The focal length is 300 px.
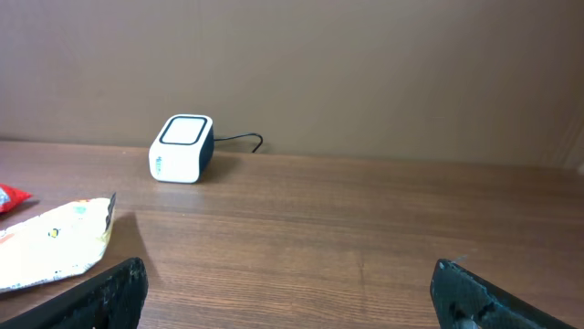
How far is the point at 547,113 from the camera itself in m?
0.56

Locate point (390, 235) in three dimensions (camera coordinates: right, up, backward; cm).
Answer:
(13.8, -9.7, -40.2)

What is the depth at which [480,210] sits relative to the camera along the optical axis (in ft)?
1.51

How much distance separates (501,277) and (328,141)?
376 mm

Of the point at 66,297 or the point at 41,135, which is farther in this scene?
the point at 41,135

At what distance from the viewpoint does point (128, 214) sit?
0.43 m

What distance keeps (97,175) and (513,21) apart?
0.78m

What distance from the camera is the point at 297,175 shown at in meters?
0.55

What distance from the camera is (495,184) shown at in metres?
0.54

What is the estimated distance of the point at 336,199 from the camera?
0.48 metres

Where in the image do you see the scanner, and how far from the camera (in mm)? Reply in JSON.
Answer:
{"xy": [182, 149], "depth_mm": 501}

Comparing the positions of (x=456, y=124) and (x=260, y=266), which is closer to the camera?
(x=260, y=266)

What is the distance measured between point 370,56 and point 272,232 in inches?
14.53

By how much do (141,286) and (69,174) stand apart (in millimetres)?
571

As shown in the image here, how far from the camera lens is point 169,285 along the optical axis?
31.8cm

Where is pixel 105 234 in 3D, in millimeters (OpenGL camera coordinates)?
(-214, -82, -341)

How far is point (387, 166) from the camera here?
0.59 m

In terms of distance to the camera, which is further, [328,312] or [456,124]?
[456,124]
